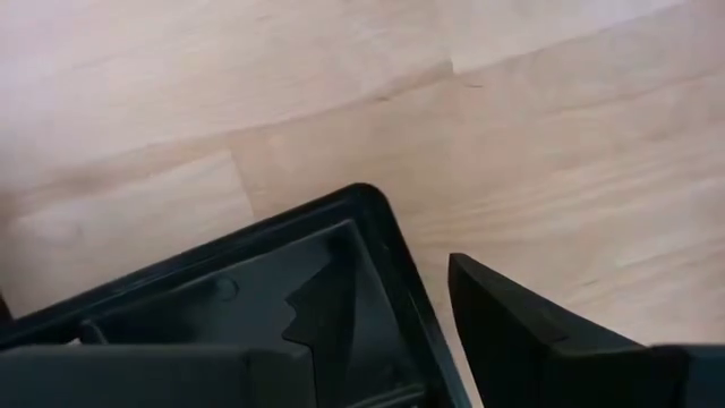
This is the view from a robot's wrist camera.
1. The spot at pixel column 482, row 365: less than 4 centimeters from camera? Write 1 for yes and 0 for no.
0
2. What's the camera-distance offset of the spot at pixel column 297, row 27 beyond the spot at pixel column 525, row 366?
It's 7.2 centimeters farther away.
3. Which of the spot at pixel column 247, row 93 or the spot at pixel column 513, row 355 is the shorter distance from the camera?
The spot at pixel column 513, row 355 is nearer.
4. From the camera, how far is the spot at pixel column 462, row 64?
13.8 centimeters or so.
